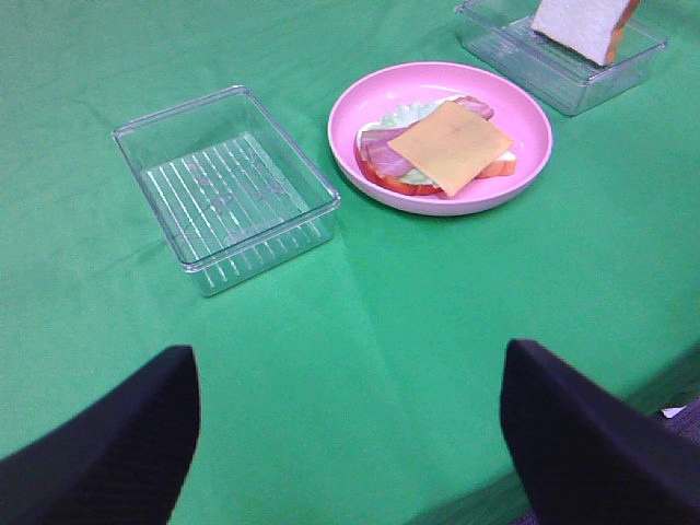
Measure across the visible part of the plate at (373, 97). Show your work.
Physical size ≈ 21.0 cm
Edge pixels: (328, 138), (551, 138)
Size in pixels = 551 - 328 = 223 px
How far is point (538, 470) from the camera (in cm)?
10.2
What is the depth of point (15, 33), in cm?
70.5
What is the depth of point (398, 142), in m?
0.502
